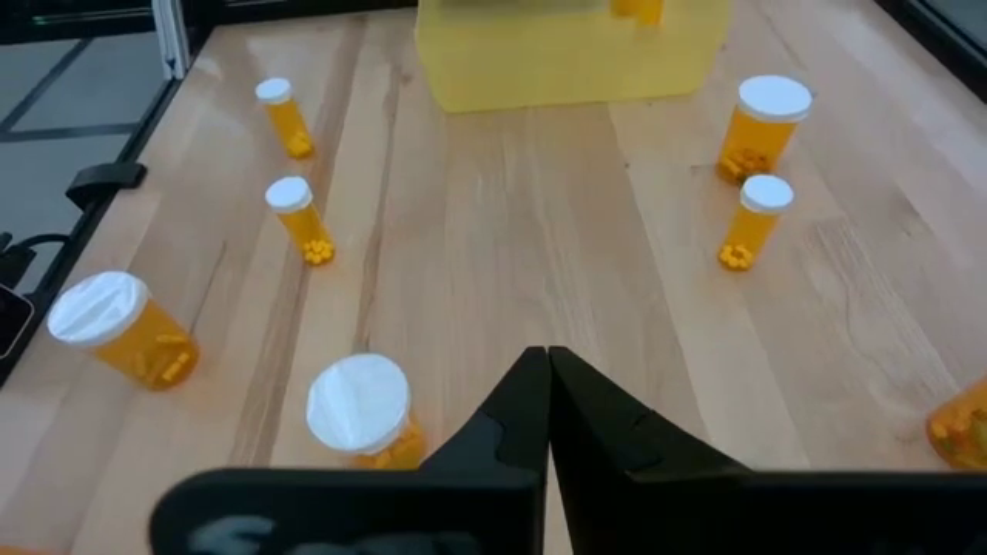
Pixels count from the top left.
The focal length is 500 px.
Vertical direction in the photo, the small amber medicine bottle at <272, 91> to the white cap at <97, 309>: down.
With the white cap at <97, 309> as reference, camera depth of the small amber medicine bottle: farther.
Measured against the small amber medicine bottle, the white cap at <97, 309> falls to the left in the image.
